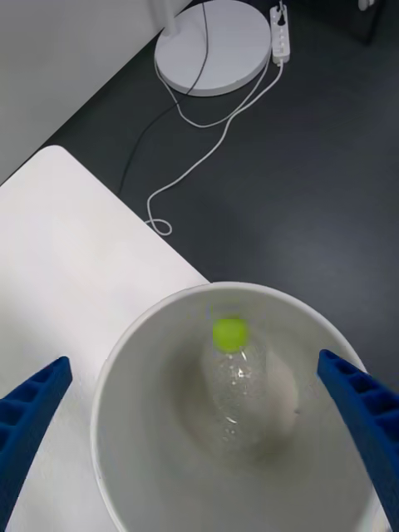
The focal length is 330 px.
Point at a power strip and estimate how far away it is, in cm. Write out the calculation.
Location: (280, 33)
Endpoints: (271, 34), (288, 33)
Apparent size = sqrt((288 - 271)^2 + (34 - 33)^2) = 17 px
True size: about 7.9 cm
Distance = focal length * true size / apparent size = 330 * 7.9 / 17 = 153.4 cm
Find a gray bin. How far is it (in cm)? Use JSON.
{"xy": [141, 432], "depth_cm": 30.6}
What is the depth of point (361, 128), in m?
1.336
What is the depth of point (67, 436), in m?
0.469
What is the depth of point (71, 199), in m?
0.588
